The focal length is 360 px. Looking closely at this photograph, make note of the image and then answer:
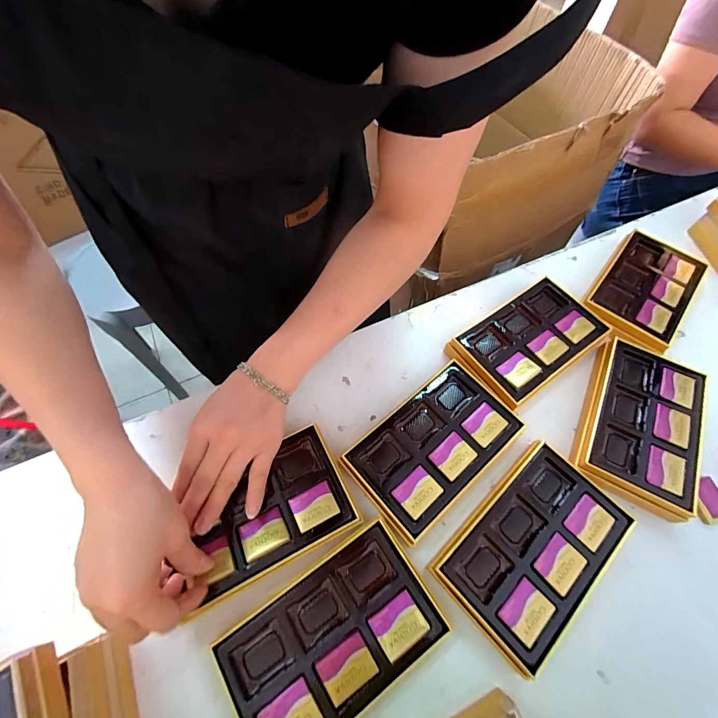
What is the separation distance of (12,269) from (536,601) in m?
0.480

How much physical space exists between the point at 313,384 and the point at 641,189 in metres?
0.899

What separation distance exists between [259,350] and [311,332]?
5.9 centimetres

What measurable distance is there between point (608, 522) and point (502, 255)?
500mm

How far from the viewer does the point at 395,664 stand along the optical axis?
10.79 inches

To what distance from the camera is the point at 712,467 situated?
37.5 centimetres

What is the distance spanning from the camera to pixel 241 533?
1.037 ft

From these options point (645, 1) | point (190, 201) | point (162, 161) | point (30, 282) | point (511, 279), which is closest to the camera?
point (30, 282)

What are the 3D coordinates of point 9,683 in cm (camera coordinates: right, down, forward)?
(-20.7, 19.2, 21.2)

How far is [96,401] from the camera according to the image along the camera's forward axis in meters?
0.266

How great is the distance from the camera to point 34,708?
21.0cm

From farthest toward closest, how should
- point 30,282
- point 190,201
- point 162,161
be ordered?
point 190,201
point 162,161
point 30,282

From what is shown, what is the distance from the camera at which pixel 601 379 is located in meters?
0.398

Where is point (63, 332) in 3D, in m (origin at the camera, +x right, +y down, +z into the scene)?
(-0.225, -0.020, 0.273)

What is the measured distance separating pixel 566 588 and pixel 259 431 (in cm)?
29.2

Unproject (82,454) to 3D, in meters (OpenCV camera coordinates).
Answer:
(-0.189, 0.065, 0.245)

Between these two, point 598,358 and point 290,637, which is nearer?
point 290,637

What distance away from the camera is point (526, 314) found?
43.7 cm

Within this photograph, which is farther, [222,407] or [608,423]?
[608,423]

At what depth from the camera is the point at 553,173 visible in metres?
0.587

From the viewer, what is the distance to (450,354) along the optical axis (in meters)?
0.416

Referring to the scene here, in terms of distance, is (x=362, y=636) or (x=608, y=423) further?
(x=608, y=423)

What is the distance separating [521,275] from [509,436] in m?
0.254
